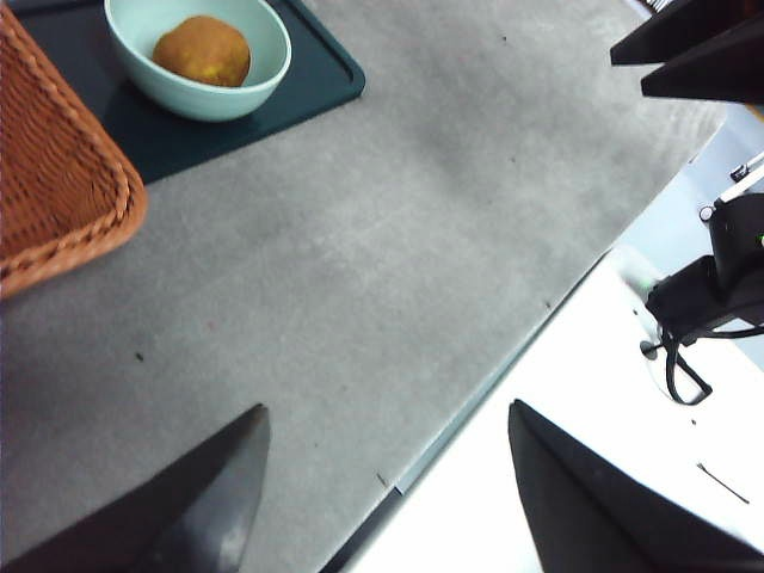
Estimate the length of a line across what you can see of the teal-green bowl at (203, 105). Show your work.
Actual size ~ 10.8 cm
Edges: (122, 61), (290, 61)
Size in pixels = 290 - 122 = 168 px
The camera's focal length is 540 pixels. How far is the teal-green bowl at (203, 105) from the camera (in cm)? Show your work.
Depth = focal length * actual size / size in pixels = 540 * 10.8 / 168 = 34.7 cm
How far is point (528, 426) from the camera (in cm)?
10.6
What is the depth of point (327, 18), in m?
0.526
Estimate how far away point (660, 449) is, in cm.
43.9
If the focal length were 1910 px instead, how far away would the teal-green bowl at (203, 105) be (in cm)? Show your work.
Depth = focal length * actual size / size in pixels = 1910 * 10.8 / 168 = 122.8 cm
